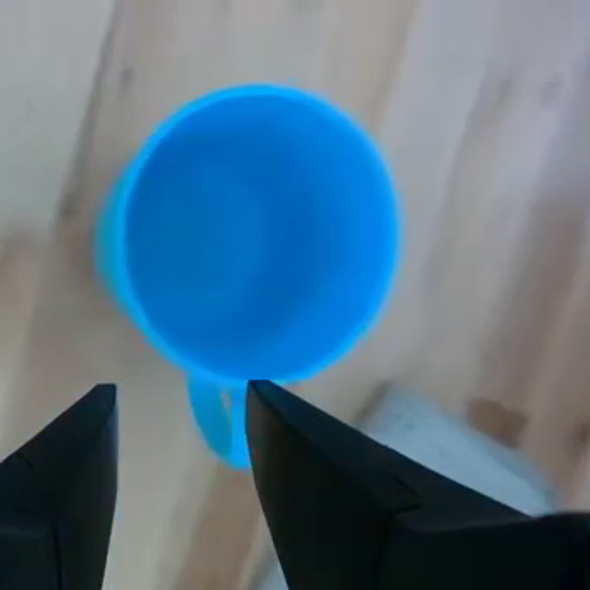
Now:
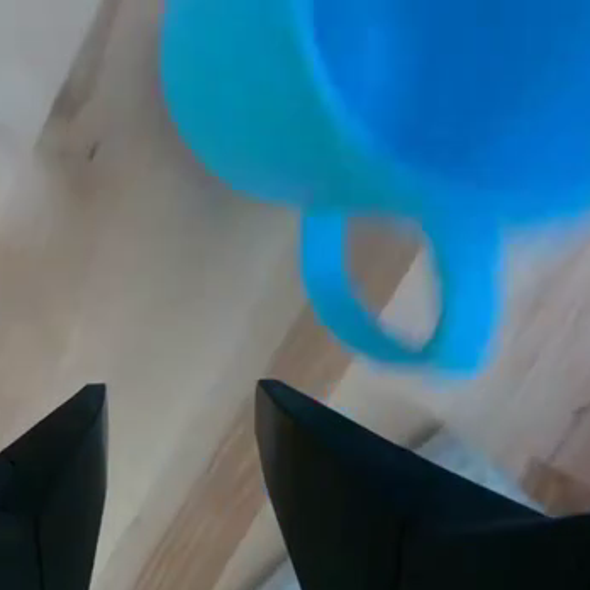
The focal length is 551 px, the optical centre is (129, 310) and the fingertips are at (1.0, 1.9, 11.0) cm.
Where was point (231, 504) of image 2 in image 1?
[241, 508]
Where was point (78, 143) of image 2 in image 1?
[80, 229]
